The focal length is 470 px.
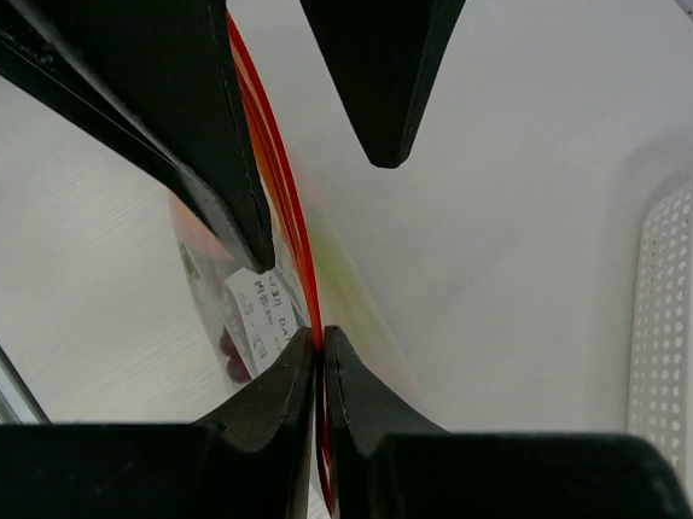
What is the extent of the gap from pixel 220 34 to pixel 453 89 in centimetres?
40.8

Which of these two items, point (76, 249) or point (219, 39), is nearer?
point (219, 39)

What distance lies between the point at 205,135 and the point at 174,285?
0.303 meters

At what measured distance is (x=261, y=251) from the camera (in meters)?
0.109

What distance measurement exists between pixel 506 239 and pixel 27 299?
1.246ft

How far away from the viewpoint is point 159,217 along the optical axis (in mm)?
363

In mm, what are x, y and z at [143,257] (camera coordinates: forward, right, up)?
(354, -155, 1)

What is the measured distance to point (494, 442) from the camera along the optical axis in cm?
3.4

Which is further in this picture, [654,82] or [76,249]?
[654,82]

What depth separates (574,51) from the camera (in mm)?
470

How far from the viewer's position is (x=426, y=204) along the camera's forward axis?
404 mm

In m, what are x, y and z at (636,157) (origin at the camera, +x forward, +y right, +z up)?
(0.453, 0.274, 0.096)

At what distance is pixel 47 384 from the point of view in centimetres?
32.2

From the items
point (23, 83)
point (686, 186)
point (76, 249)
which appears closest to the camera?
point (23, 83)

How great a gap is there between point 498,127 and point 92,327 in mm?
377

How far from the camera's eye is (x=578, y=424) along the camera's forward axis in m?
0.382

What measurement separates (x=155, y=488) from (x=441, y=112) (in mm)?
434

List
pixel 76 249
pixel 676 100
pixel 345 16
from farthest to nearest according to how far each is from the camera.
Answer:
pixel 676 100 > pixel 76 249 > pixel 345 16

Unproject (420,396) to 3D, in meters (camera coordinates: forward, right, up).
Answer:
(0.365, 0.057, -0.106)

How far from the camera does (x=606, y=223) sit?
1.410ft

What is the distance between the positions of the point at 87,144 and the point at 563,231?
1.325ft

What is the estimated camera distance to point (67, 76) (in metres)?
0.087

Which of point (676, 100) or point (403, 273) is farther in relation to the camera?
point (676, 100)
